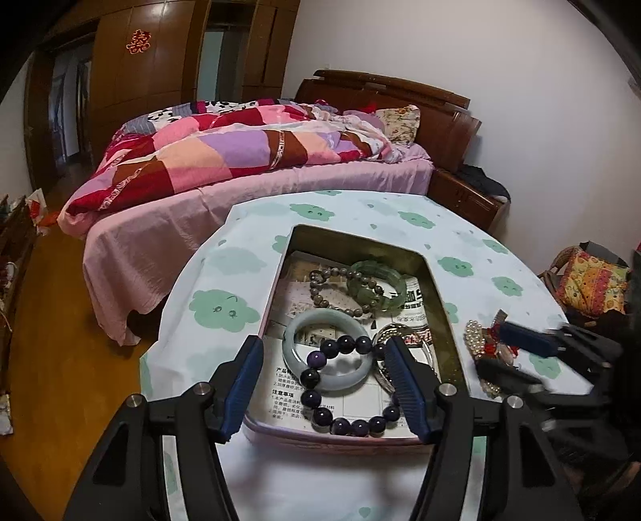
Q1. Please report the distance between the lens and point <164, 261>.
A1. Roughly 65 cm from the viewpoint.

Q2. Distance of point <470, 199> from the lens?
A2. 133 cm or so.

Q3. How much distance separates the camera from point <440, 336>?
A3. It's about 20 cm away.

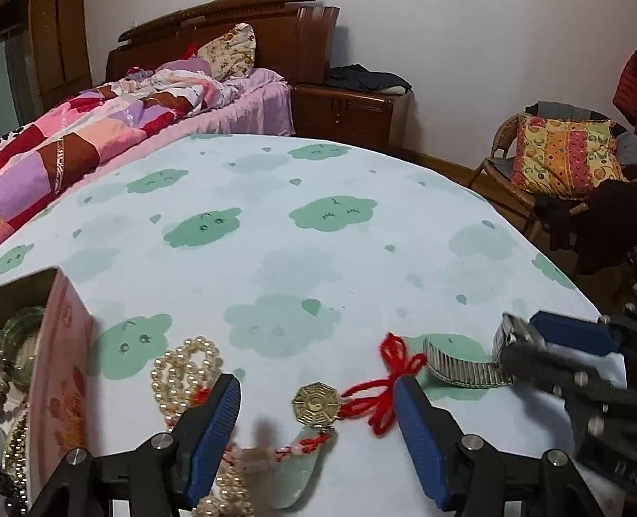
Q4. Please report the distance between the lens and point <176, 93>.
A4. Roughly 104 cm from the viewpoint.

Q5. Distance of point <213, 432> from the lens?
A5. 8 cm or so.

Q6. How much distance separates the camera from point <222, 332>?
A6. It's about 17 cm away.

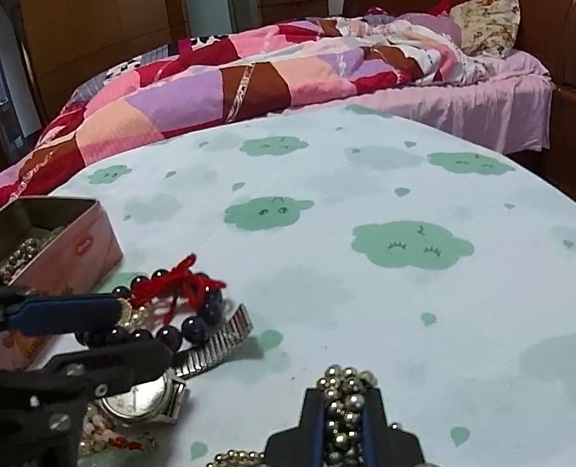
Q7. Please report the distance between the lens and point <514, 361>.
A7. Roughly 14 cm from the viewpoint.

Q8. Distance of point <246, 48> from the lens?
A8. 120 cm or so.

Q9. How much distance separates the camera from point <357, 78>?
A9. It's about 108 cm away.

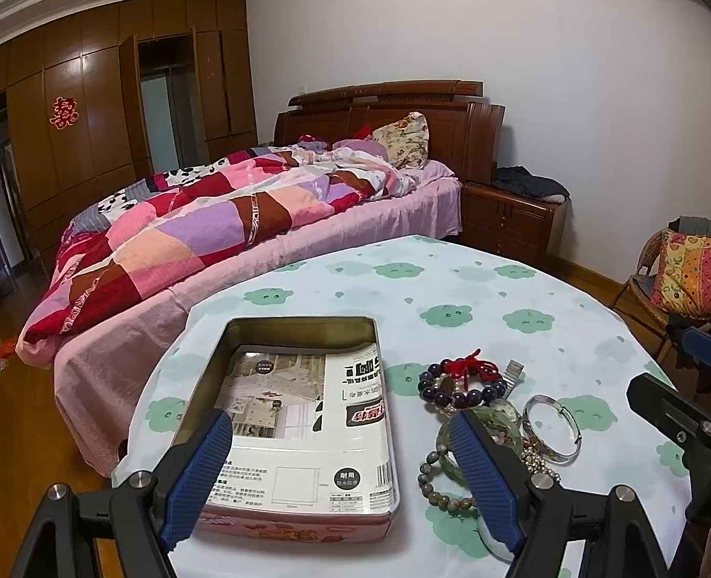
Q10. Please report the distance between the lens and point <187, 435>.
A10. Roughly 19 cm from the viewpoint.

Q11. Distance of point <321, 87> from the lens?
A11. 242 cm or so.

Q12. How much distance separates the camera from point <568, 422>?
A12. It's about 23 cm away.

